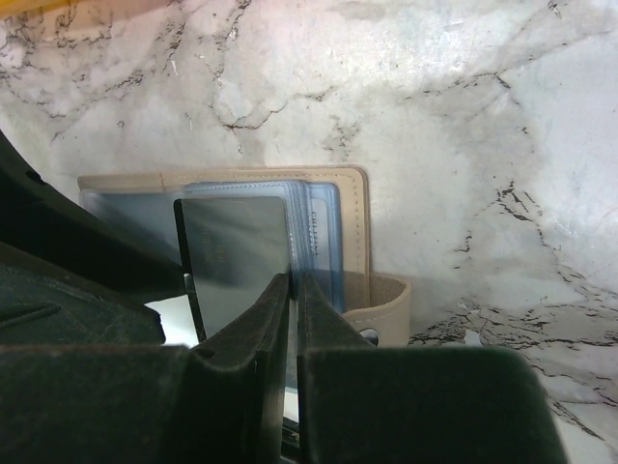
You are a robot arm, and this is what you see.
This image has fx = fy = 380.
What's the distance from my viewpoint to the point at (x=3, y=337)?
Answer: 4.9 in.
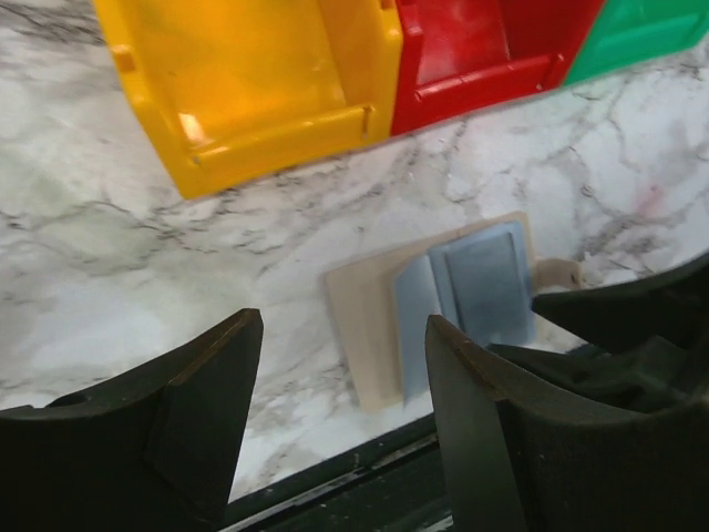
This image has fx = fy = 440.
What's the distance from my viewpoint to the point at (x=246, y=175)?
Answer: 9.1 in.
